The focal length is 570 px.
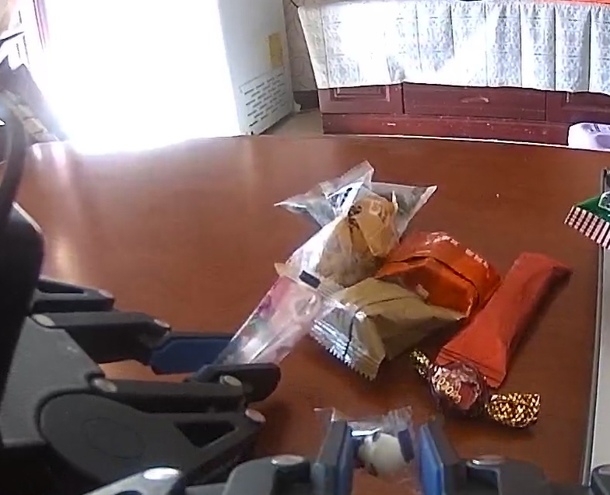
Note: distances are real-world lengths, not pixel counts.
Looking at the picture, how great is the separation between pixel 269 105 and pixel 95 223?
6.220 ft

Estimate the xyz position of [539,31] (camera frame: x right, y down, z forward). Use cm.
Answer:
(73.1, -71.5, 166.1)

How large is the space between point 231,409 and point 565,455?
0.439 feet

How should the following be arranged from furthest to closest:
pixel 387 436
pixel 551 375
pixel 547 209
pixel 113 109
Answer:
1. pixel 113 109
2. pixel 547 209
3. pixel 551 375
4. pixel 387 436

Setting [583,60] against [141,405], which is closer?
[141,405]

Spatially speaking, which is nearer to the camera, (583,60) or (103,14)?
(583,60)

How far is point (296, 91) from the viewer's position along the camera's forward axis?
2.542m

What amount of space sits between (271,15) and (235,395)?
2.284 m

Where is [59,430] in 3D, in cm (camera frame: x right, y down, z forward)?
(-6.6, 4.7, 13.8)

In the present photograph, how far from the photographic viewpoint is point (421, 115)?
201.4cm

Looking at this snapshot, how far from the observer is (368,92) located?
2059 millimetres

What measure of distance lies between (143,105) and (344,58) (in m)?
0.807

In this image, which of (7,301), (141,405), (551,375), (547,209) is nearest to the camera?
(7,301)

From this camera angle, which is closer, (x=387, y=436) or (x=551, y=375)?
(x=387, y=436)

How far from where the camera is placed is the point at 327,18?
6.435ft

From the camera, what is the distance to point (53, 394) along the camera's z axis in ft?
0.493

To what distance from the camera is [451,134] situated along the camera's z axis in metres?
2.000

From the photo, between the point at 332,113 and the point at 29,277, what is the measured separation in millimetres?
2121

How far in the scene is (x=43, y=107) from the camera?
1460 millimetres

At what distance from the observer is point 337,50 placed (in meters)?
2.015

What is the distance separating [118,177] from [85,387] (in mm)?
491

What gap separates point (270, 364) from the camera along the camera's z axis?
0.832ft

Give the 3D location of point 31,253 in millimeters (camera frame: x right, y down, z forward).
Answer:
(-57, 0, 110)
